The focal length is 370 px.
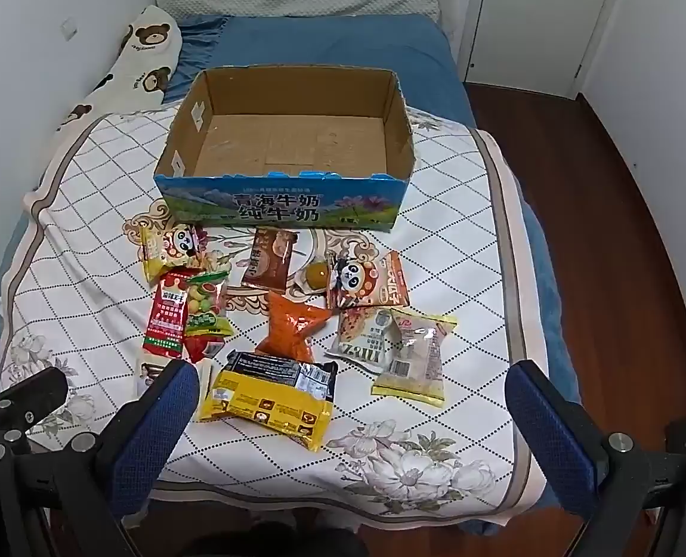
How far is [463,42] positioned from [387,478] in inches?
82.12

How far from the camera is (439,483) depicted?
0.327 meters

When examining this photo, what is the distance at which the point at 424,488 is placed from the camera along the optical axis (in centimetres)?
32.6

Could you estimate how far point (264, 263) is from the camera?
44.2cm

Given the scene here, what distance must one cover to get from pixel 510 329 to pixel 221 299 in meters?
0.328

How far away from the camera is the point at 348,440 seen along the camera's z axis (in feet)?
1.138

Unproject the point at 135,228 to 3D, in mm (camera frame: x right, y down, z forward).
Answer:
(-296, -67, 471)

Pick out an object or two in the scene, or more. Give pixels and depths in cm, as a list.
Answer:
- empty milk carton box (289,210): 42.9 cm
- quilt (74,234): 46.0 cm
- yellow packet (268,404): 35.4 cm

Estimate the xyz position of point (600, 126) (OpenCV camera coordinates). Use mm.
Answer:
(1498, -866, 1663)

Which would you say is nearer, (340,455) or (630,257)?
(340,455)

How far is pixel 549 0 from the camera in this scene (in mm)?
1302

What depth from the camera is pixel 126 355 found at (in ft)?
1.294

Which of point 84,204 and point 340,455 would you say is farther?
point 84,204

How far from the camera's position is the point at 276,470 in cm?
32.9

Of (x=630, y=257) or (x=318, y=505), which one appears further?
(x=630, y=257)

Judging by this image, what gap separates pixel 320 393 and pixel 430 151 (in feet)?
1.122

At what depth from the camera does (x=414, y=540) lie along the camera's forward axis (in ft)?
3.018

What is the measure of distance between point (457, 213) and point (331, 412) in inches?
10.75
